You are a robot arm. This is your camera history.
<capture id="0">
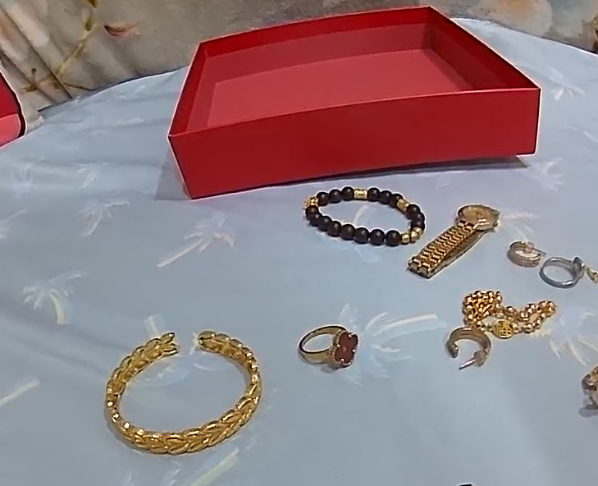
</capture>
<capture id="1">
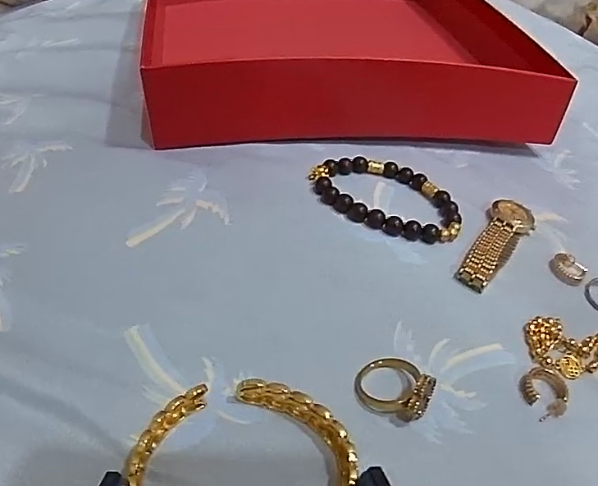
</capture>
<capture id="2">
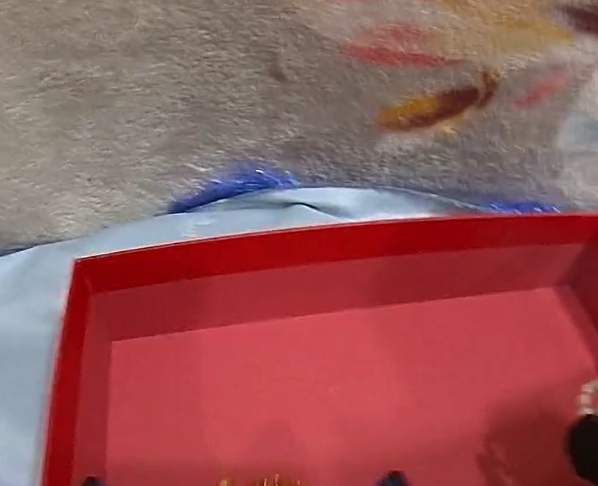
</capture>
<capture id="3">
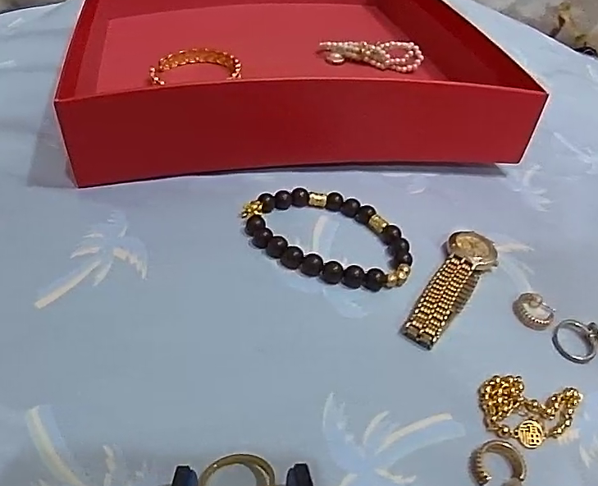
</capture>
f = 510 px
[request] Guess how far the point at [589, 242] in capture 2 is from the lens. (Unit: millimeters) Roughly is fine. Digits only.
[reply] 222
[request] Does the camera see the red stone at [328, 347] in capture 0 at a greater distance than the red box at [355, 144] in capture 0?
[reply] No
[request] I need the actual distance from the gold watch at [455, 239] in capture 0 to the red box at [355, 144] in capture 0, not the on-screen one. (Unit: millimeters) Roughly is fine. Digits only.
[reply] 94
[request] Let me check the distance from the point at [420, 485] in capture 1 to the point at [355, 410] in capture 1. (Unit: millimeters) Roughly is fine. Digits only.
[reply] 30
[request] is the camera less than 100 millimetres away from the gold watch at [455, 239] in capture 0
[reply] No
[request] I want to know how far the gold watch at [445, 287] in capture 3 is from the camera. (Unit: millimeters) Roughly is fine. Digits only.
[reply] 194
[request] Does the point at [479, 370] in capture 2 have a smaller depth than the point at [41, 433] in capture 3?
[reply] No
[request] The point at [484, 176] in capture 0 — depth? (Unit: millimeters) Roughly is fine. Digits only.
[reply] 321
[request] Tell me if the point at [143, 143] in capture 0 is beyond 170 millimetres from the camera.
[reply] Yes
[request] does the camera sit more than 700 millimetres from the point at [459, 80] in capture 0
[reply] No
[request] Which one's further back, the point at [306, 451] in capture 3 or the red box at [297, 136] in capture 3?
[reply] red box at [297, 136] in capture 3
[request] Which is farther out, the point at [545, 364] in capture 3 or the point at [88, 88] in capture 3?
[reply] point at [88, 88] in capture 3
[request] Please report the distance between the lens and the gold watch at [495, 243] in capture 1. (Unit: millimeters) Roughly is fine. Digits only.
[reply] 215
